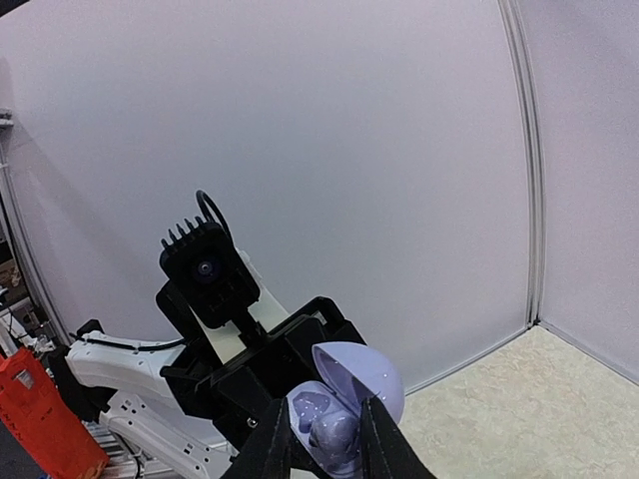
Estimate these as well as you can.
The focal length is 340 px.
By my estimate, the pale lavender charging case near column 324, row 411 is 102 mm from the camera.
